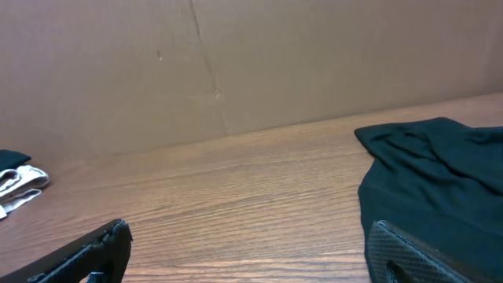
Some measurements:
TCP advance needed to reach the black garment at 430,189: 20.5 centimeters.
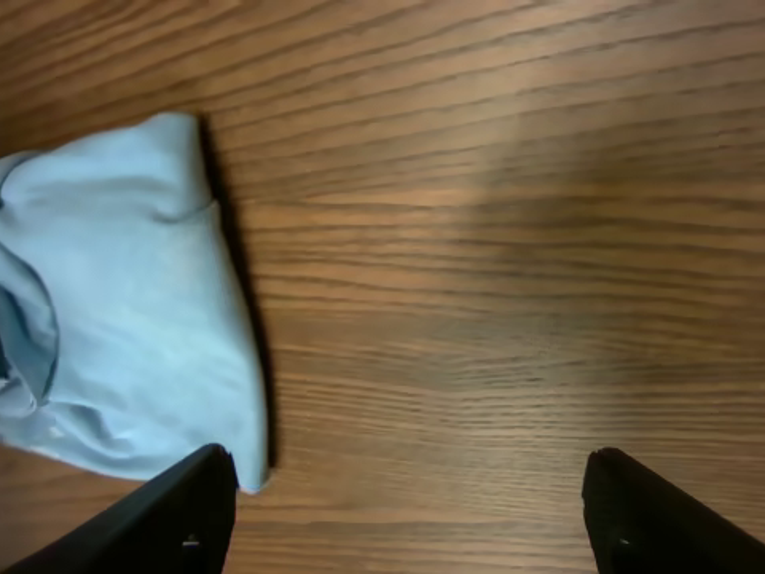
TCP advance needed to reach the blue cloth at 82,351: 15.8 centimeters.
